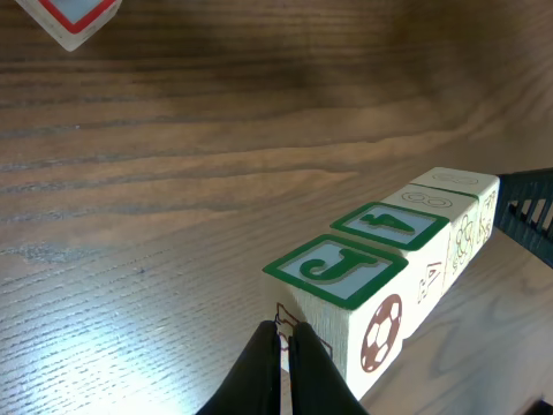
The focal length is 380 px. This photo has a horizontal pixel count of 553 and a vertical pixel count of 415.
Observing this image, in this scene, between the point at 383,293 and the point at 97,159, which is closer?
the point at 383,293

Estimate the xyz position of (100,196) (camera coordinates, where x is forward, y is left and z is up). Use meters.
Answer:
(0.189, 0.088, 0.006)

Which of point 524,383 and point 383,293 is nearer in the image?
point 383,293

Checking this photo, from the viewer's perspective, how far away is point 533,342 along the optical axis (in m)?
0.470

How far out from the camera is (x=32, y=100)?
6.69 inches

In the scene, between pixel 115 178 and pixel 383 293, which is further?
pixel 115 178

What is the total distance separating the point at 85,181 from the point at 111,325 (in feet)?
0.251

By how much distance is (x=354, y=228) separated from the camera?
0.119 metres

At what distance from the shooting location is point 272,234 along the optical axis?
0.244 metres

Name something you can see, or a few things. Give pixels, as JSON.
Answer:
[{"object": "red-faced cube", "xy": [70, 14]}]

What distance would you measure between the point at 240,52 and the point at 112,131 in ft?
0.280

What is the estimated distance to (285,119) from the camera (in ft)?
0.783

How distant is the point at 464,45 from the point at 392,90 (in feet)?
0.333

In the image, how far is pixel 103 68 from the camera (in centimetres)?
18.3

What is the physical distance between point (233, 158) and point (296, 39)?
0.285 feet

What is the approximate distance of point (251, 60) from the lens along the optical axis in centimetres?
22.2

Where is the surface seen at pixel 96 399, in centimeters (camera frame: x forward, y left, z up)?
(19.9, 9.6, -10.2)

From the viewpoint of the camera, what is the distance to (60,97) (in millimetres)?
175
